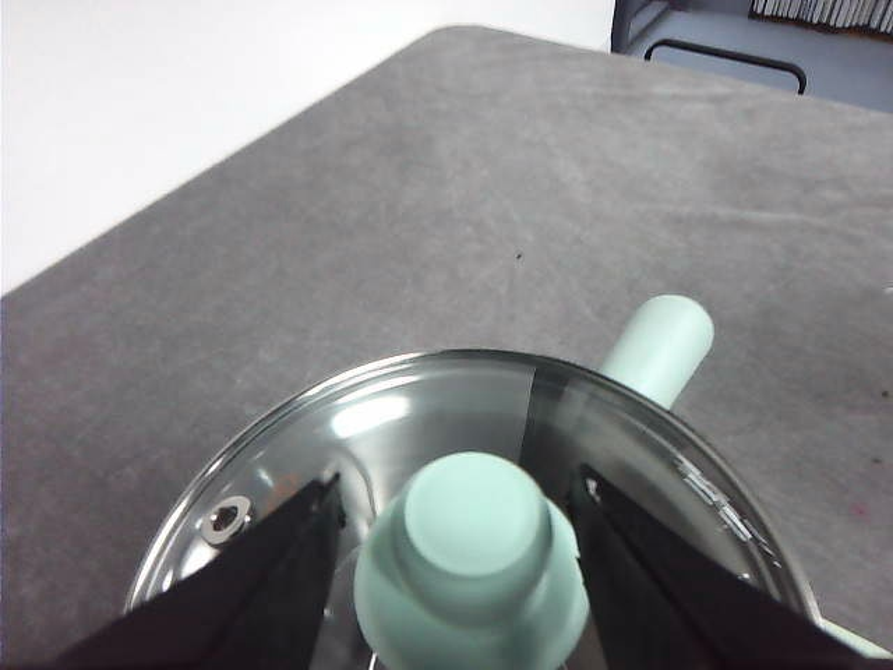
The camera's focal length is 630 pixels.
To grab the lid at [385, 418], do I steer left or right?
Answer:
Left.
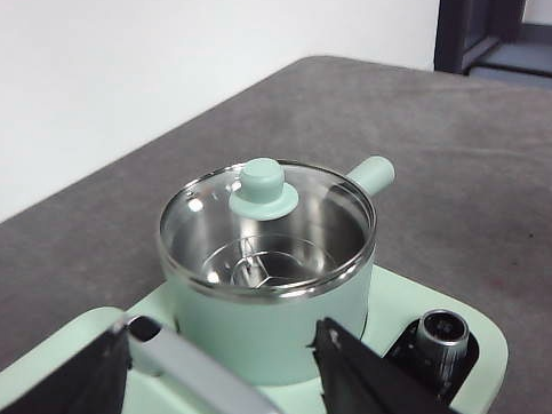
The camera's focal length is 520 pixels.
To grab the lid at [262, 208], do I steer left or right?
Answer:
Right.
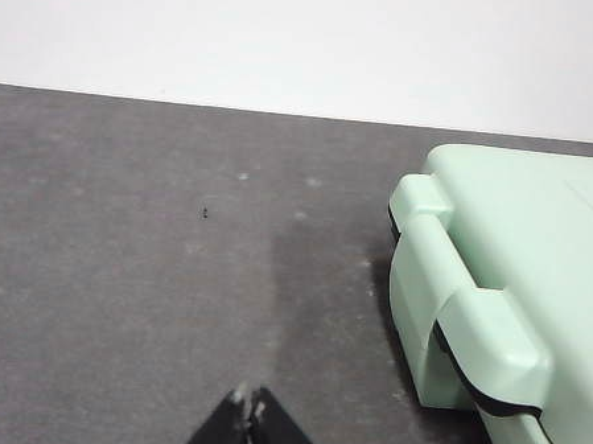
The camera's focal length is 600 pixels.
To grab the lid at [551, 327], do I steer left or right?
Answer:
Right.
